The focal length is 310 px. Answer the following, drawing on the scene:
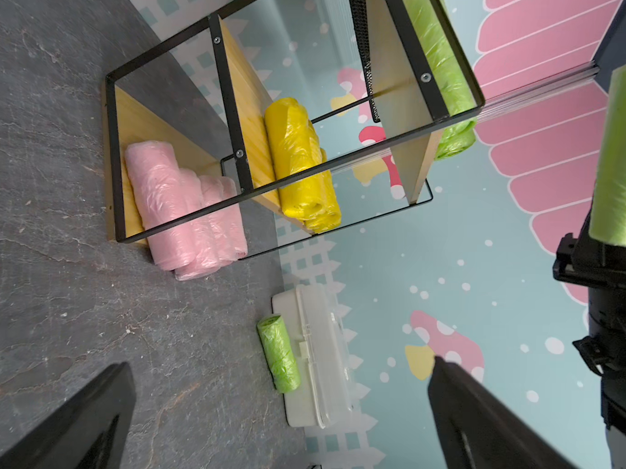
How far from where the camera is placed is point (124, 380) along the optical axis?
0.310 ft

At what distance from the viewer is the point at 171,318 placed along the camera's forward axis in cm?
37.4

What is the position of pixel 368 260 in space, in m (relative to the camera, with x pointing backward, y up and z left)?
(-0.891, -0.066, -0.148)

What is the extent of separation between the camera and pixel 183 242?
345 mm

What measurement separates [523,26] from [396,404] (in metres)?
0.882

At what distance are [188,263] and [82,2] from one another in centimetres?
35.1

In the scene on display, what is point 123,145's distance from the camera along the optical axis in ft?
1.116

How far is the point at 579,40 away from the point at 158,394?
1.165 metres

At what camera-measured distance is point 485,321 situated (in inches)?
30.38

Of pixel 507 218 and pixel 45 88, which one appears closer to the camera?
pixel 45 88

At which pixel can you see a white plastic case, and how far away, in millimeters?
(313, 357), 658 millimeters

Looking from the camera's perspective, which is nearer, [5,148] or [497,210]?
[5,148]

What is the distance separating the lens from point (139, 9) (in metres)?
0.492

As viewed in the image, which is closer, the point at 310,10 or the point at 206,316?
the point at 206,316

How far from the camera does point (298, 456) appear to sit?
64.7 cm

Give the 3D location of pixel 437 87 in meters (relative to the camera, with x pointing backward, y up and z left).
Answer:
(-0.243, 0.107, -0.094)

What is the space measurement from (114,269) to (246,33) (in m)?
0.509

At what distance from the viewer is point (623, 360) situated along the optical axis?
0.332m
